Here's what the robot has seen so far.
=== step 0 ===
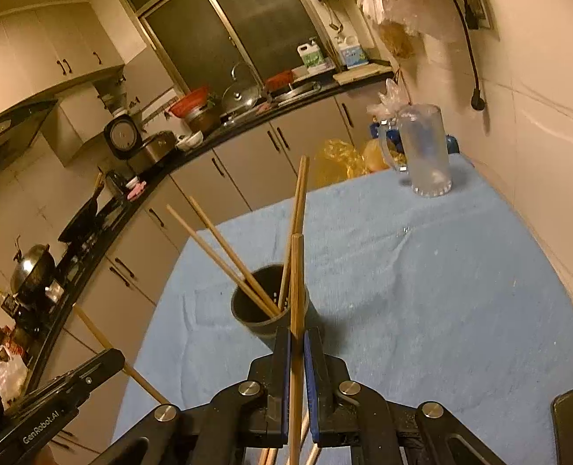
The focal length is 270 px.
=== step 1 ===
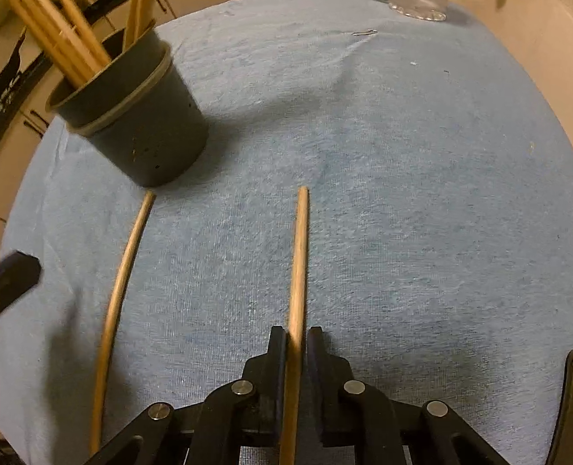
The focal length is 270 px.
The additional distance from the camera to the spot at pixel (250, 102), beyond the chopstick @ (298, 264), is 57 mm.
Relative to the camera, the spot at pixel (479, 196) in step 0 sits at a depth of 372 mm.
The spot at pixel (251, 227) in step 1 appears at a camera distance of 151 mm.
